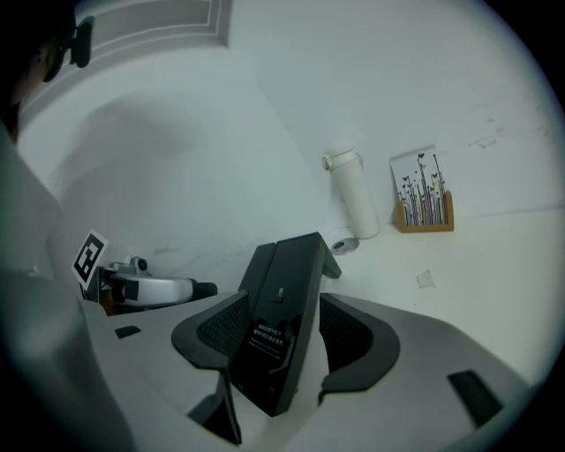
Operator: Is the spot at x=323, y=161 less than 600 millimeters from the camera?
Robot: Yes.
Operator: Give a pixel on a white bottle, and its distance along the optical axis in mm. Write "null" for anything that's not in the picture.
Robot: x=353, y=195, 244 millimeters
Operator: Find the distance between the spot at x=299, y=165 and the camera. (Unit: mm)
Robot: 357 millimeters.
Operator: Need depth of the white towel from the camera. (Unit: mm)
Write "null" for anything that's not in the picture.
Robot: null
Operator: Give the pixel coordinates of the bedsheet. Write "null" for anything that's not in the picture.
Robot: null
